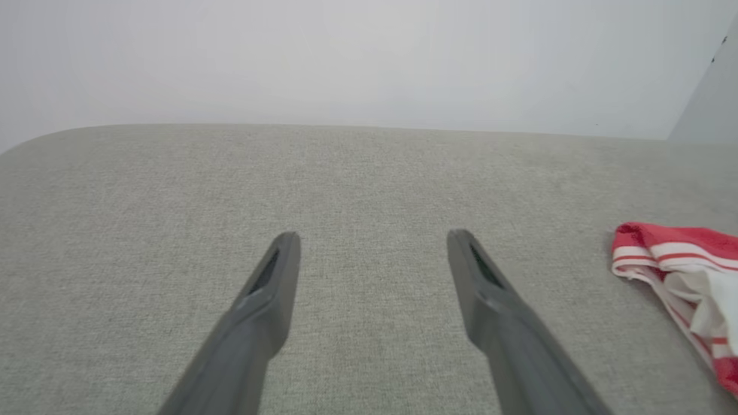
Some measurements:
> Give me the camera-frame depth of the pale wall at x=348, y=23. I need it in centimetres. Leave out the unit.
51.0
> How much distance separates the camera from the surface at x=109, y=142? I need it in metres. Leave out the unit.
0.377
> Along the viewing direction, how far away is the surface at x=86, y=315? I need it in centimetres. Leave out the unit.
21.3
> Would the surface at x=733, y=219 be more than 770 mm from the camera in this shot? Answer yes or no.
No
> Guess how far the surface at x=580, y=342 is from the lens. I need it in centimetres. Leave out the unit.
21.5
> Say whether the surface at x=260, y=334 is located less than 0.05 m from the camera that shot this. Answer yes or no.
No
